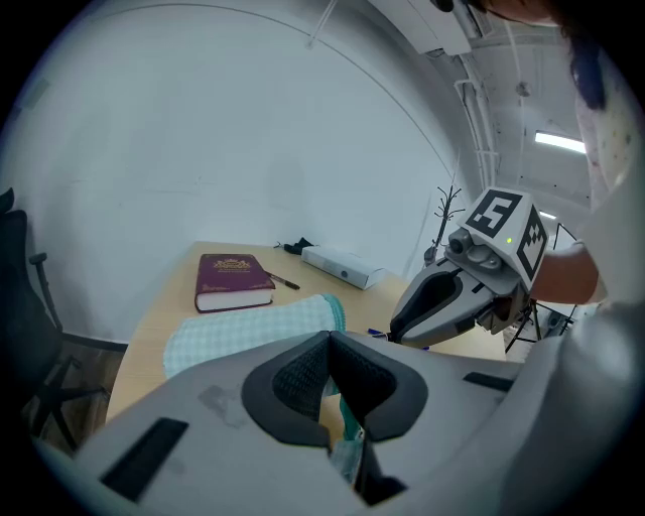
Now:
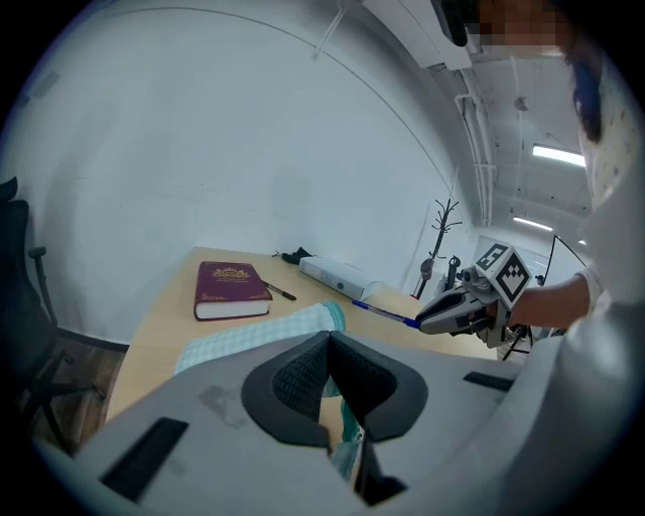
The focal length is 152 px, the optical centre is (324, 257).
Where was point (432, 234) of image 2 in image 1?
[435, 222]
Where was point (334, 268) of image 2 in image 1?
[337, 257]
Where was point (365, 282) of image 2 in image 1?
[369, 270]
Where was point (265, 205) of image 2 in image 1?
[264, 195]
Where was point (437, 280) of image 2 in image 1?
hidden
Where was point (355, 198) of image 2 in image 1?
[356, 185]
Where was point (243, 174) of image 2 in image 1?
[241, 165]
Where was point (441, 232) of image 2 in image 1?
[444, 219]
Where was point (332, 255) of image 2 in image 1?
[334, 244]
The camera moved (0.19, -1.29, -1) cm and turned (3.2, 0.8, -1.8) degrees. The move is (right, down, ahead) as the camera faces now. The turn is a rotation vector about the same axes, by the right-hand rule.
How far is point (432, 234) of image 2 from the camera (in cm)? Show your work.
In image 1: (435, 222)
Lens distortion: too large to triangulate
Depth by eye ≈ 191.8 cm
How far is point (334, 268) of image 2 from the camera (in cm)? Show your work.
In image 1: (337, 257)
Lens distortion: small
With the camera's turn undone = (337, 257) rotated by (-3.2, -0.8, 1.8) degrees = (335, 266)
Shift in y = 266 − 268 = -2 px, too small to triangulate
Depth by eye ≈ 63.9 cm
